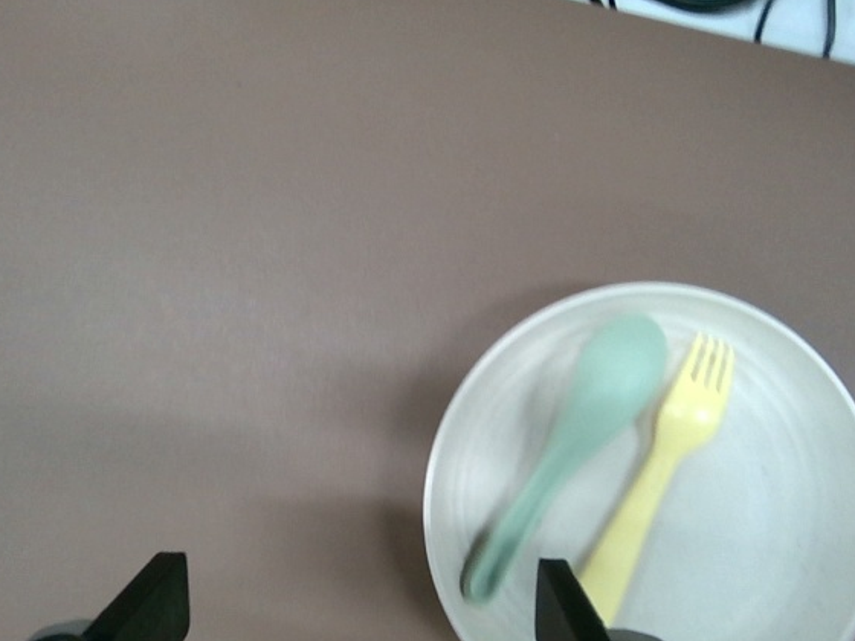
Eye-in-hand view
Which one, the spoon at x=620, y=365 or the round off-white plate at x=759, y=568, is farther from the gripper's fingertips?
round off-white plate

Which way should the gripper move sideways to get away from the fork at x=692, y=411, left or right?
left

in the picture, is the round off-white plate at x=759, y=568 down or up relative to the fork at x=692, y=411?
down

